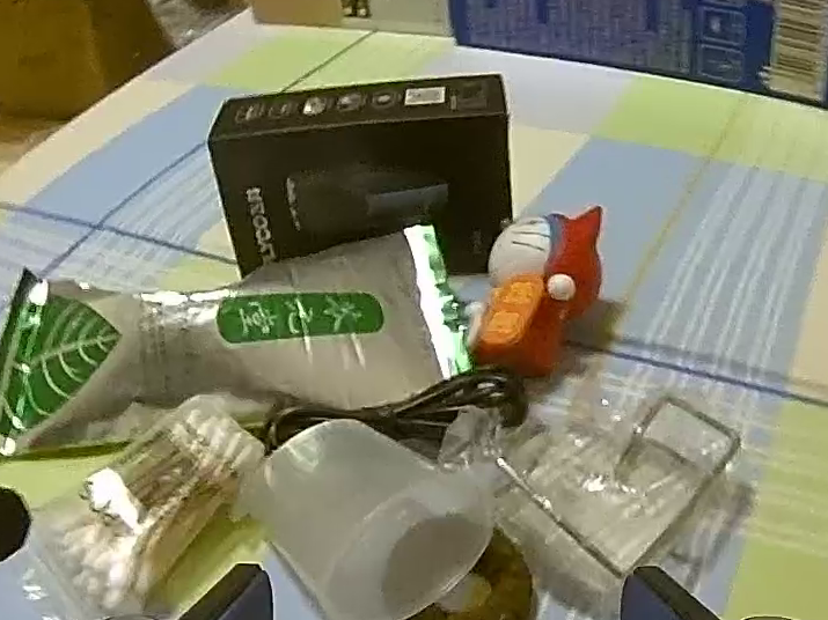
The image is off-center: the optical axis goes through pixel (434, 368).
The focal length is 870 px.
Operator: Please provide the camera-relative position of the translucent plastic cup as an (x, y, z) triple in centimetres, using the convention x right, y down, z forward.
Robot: (-1.8, 4.1, 23.3)
